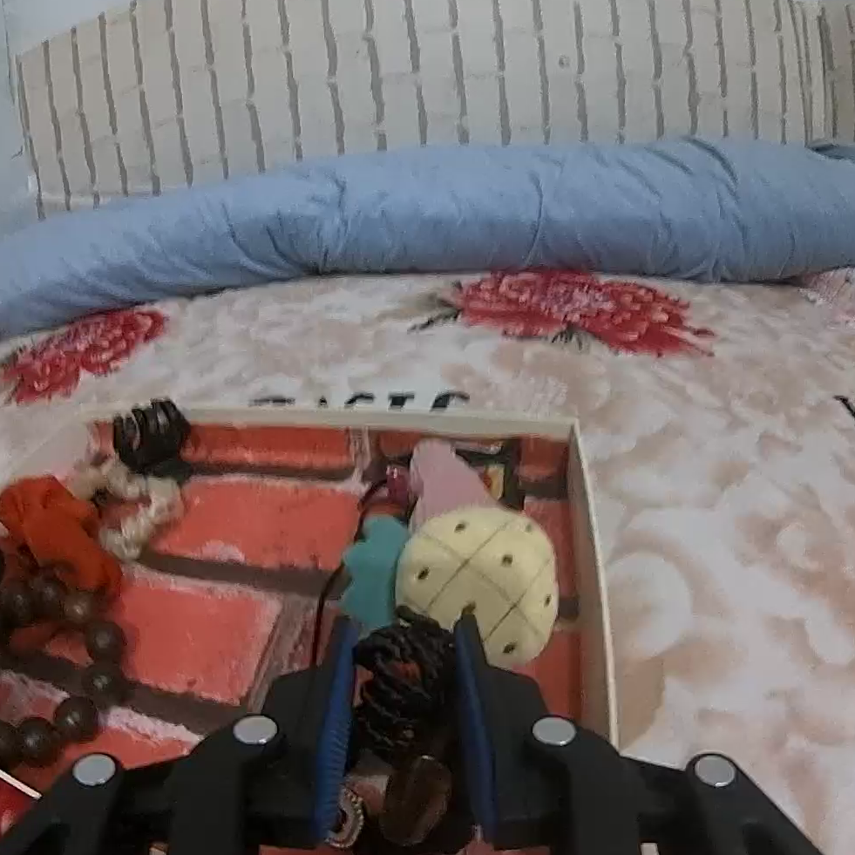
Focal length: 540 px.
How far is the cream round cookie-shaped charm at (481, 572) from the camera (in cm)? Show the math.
True size: about 5.7 cm
Edges: (415, 531), (555, 618)
Apparent size = sqrt((555 - 415)^2 + (618 - 531)^2) = 165 px
Depth = focal length * true size / apparent size = 540 * 5.7 / 165 = 18.7 cm
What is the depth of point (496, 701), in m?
0.088
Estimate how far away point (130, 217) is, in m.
0.649
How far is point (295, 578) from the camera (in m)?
0.239
